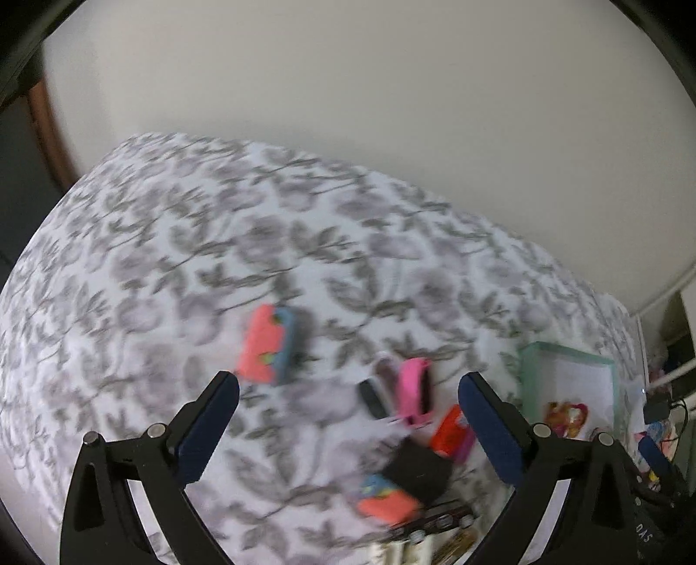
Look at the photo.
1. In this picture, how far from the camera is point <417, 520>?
5.7 inches
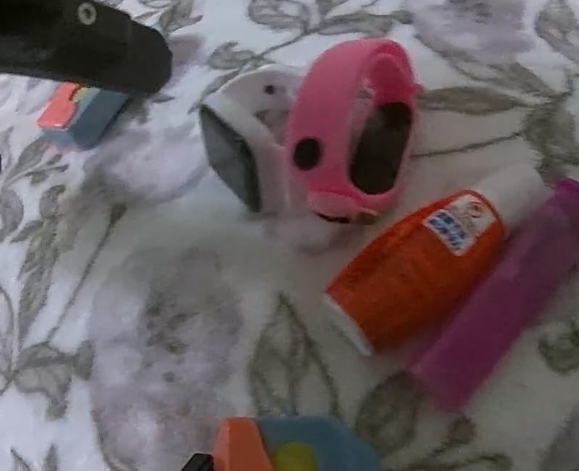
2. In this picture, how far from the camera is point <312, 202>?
4.8 inches
